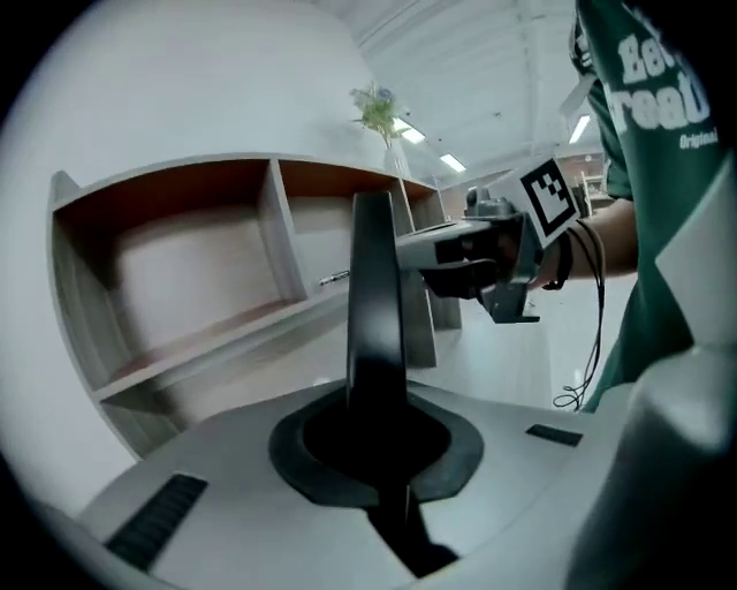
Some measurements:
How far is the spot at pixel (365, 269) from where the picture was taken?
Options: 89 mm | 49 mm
89 mm
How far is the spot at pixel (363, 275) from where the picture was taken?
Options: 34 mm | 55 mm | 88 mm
88 mm
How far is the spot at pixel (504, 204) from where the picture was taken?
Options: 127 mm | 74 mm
127 mm
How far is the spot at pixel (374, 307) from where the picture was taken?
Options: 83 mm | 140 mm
83 mm
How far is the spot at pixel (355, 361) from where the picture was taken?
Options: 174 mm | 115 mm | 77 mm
77 mm
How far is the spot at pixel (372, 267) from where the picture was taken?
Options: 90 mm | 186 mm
90 mm
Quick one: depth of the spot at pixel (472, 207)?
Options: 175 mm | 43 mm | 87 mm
175 mm
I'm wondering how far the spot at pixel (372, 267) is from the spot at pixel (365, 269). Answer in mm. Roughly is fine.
4 mm
